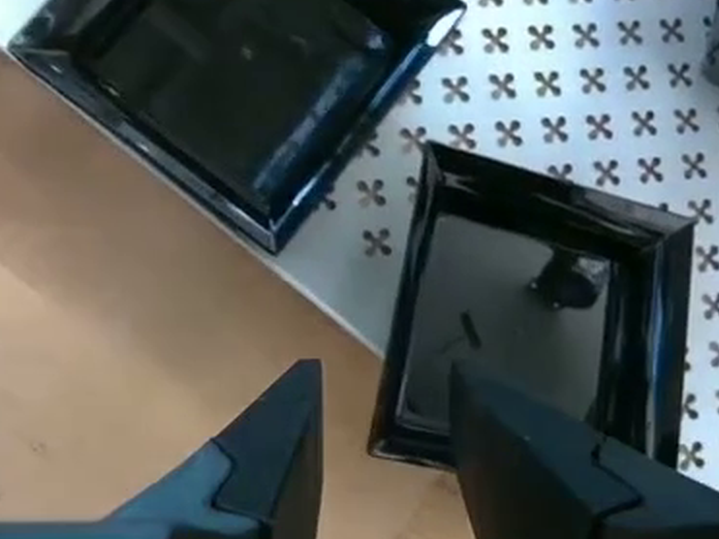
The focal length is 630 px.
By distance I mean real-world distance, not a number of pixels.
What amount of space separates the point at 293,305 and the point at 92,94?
0.195 feet

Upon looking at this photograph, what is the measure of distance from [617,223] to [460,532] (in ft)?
0.248

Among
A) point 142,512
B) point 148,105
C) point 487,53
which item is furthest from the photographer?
point 487,53

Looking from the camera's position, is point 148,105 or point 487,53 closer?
point 148,105

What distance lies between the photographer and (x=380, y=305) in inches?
5.44

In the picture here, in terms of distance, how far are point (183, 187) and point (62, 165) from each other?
0.032 meters

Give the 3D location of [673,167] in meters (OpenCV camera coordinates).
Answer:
(0.074, -0.024, 0.151)

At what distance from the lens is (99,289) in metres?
0.135

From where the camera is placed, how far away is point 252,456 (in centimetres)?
7.0

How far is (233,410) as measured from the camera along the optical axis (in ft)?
0.445

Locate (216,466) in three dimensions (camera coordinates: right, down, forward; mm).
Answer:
(-16, 21, 67)

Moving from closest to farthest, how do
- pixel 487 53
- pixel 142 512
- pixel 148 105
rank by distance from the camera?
pixel 142 512
pixel 148 105
pixel 487 53

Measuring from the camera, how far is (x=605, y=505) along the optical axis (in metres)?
0.061

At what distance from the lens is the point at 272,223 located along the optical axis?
0.399 ft

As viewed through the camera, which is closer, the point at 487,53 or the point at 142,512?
the point at 142,512

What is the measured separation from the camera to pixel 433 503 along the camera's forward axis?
13.9 cm

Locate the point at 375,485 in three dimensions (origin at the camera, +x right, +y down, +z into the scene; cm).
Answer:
(0.3, 4.7, 13.8)

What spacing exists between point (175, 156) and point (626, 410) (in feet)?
0.359

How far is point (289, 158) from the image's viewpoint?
0.420 ft

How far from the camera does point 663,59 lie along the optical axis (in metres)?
0.155

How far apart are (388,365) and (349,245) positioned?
0.091 feet

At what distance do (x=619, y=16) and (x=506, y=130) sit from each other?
0.134 ft

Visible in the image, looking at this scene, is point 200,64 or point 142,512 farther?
point 200,64
